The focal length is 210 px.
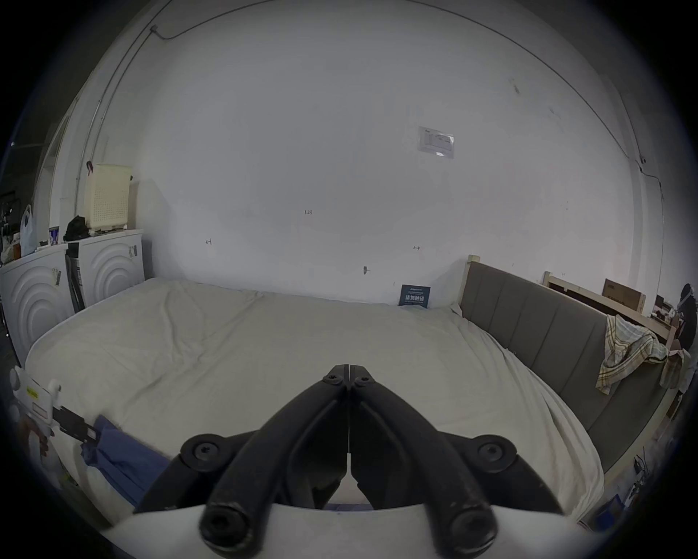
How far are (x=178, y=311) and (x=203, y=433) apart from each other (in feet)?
2.082

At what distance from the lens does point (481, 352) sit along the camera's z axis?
637mm

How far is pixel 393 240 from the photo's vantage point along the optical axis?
1099 millimetres

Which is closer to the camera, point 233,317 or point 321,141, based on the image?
point 233,317

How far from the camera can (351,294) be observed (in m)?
1.172

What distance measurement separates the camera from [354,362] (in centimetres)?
59.7

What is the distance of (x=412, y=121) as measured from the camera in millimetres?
921

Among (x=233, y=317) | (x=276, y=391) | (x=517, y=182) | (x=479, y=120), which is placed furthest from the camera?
(x=517, y=182)

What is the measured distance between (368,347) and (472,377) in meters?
0.361

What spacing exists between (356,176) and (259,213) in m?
0.576

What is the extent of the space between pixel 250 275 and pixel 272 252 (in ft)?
0.669

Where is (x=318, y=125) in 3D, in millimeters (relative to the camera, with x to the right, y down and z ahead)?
(-168, -855, 934)

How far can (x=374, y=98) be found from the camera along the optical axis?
88.3 centimetres

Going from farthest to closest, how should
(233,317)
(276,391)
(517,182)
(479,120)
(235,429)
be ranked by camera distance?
1. (517,182)
2. (479,120)
3. (233,317)
4. (276,391)
5. (235,429)

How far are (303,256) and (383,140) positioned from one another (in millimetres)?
787

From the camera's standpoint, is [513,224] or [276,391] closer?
[276,391]

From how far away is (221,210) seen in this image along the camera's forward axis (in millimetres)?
1051

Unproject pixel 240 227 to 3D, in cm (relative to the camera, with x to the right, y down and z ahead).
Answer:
(-63.3, -30.7, 107.7)

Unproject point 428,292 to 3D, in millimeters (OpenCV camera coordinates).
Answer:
(475, 72, 1169)

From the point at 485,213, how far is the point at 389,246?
0.659m

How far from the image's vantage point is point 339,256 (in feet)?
3.670

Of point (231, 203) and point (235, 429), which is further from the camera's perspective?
point (231, 203)

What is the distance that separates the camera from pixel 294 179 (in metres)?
1.016
